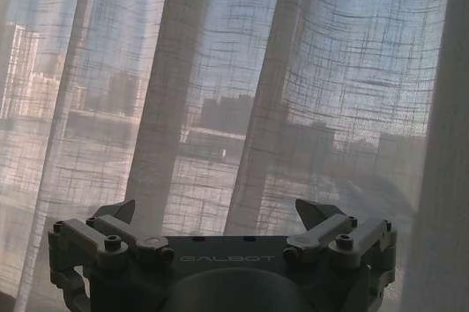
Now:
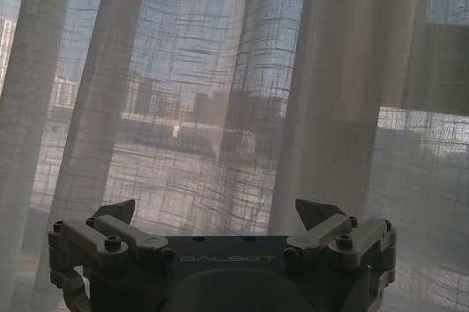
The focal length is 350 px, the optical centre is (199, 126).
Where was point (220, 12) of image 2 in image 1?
[403, 40]
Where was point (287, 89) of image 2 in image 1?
out of view
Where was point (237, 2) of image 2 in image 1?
[427, 28]
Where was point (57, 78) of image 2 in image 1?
[193, 108]
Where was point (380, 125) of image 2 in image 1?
out of view
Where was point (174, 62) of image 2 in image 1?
[346, 95]
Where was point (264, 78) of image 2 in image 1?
out of view
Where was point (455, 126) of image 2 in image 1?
out of view
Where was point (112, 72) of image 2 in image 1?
[283, 107]
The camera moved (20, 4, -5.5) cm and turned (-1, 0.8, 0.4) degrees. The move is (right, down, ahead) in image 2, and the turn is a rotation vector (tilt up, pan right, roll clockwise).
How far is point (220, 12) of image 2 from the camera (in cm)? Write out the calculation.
In image 1: (403, 40)
Lens distortion: small
Without the rotation = (403, 40) rotated by (1, -0.8, -0.4) degrees = (397, 33)
Parallax in x = 397 − 220 = 177 px
Pixels from centre = 397 − 199 = 198 px
Depth = (focal length × move right − pixels from centre × move ahead) ÷ parallax = (350 × 20 − 198 × (-5.5)) ÷ 177 = (7000 − (-1089)) ÷ 177 = 8089 ÷ 177 = 45.7 cm
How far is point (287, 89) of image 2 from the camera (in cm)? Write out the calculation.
In image 1: out of view, so can't triangulate
Depth ≈ 38.0 cm
